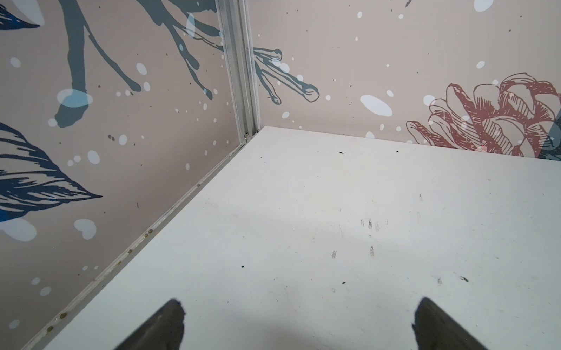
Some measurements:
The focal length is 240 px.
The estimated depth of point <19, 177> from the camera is 22.9 cm.
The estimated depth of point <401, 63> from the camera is 39.8 cm.
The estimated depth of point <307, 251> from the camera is 25.0 cm.
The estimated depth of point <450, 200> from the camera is 29.2 cm.
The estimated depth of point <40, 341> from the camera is 25.6 cm.
